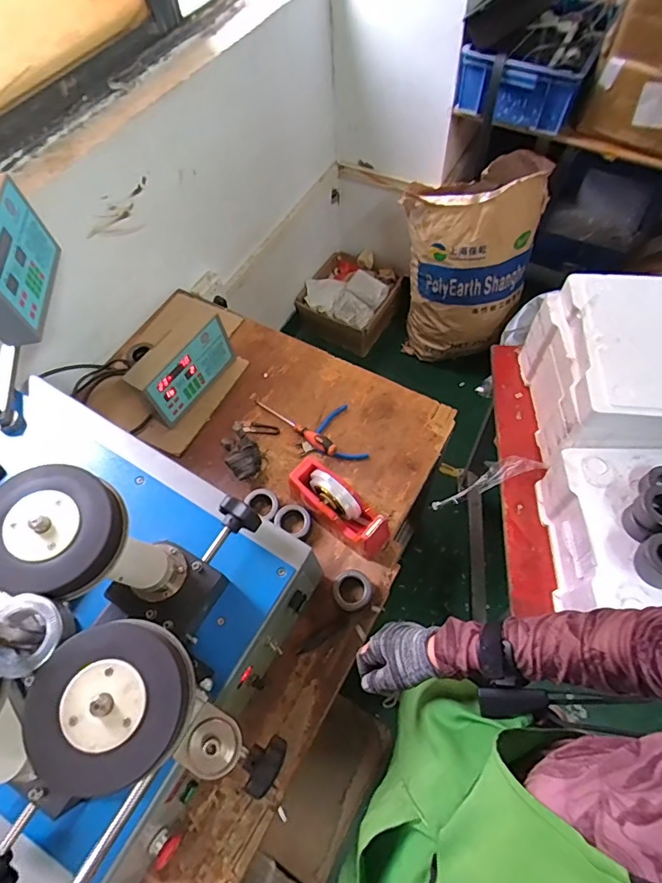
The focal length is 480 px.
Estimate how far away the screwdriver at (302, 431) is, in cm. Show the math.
Edges: (255, 403), (336, 447)
Physical size across the view: about 19.4 cm
Apparent size = sqrt((336 - 255)^2 + (447 - 403)^2) = 92 px
Depth = focal length * physical size / apparent size = 480 * 19.4 / 92 = 101.2 cm
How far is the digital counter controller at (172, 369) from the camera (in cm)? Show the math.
Edges: (145, 400), (224, 325)
Physical size across the view: about 22.8 cm
Apparent size = sqrt((224 - 145)^2 + (400 - 325)^2) = 109 px
Depth = focal length * physical size / apparent size = 480 * 22.8 / 109 = 100.4 cm
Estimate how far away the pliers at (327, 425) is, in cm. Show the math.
Edges: (305, 453), (367, 453)
Physical size across the view: about 13.0 cm
Apparent size = 367 - 305 = 62 px
Depth = focal length * physical size / apparent size = 480 * 13.0 / 62 = 100.6 cm
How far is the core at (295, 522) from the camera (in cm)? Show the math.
Edges: (278, 510), (311, 530)
Physical size across the view: about 7.4 cm
Apparent size = sqrt((311 - 278)^2 + (530 - 510)^2) = 39 px
Depth = focal length * physical size / apparent size = 480 * 7.4 / 39 = 91.1 cm
